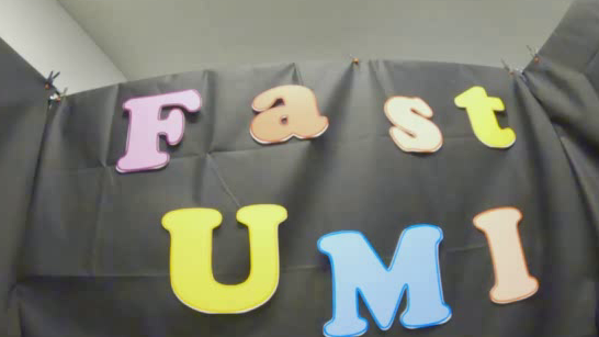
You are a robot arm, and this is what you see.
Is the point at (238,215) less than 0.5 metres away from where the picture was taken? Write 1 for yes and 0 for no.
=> 0
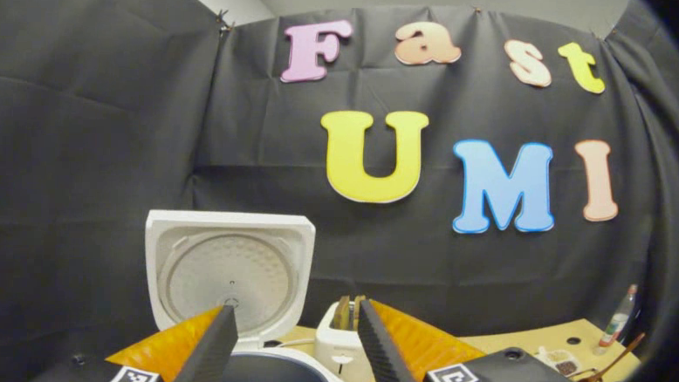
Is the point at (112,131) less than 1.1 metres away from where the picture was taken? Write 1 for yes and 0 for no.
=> 1
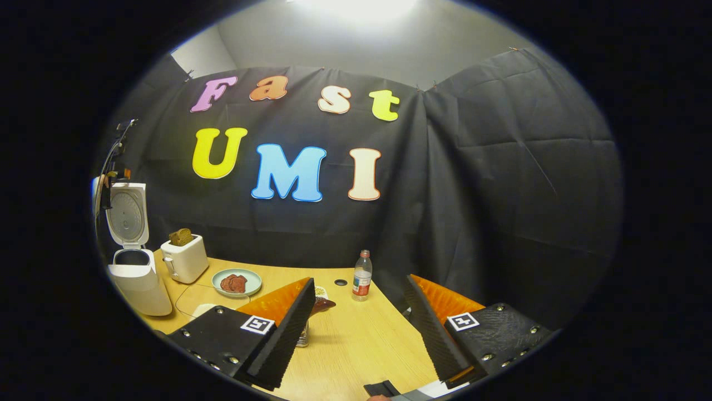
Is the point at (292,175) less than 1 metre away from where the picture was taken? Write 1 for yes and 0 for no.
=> 1
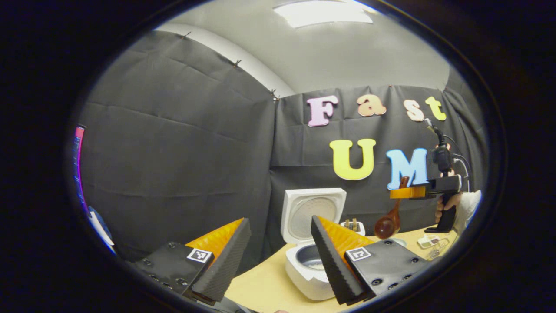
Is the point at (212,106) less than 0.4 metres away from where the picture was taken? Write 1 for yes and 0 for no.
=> 0
